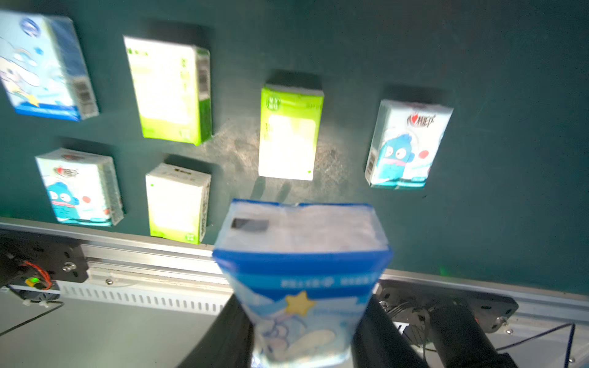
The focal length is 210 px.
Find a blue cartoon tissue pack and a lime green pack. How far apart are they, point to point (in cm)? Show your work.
Blue cartoon tissue pack: pixel (305, 307), depth: about 6.3 cm
Lime green pack: pixel (291, 105), depth: about 17.0 cm
Gap across the image: about 9.2 cm
Depth gap = 17.0 - 6.3 = 10.7 cm
Distance = sqrt(gap across the image^2 + depth gap^2) = sqrt(9.2^2 + 10.7^2) = 14.1 cm
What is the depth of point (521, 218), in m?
0.244
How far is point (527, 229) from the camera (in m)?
0.250
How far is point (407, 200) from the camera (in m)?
0.235
